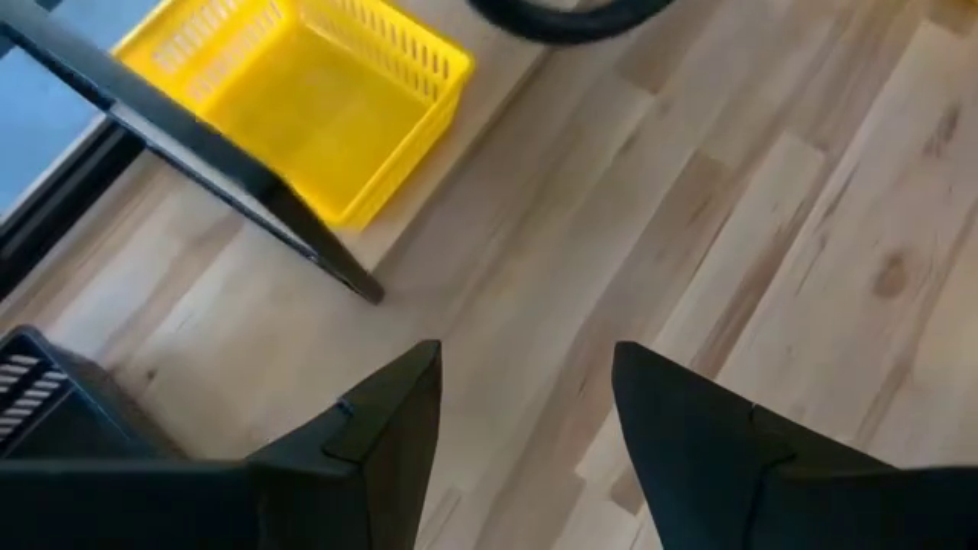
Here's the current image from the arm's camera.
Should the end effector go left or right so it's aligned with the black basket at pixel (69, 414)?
Left.
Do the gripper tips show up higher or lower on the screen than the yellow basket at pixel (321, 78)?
Lower.
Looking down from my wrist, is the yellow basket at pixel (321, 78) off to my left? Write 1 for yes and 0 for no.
1
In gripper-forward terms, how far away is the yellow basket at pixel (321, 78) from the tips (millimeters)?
244 millimeters.
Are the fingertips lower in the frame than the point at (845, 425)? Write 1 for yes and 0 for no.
0.
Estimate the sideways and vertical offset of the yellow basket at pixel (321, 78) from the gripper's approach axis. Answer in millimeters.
Left: 121 millimeters, up: 69 millimeters.
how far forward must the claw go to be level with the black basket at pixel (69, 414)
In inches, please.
5.5 inches.
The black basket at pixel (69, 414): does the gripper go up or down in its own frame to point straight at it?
Down.
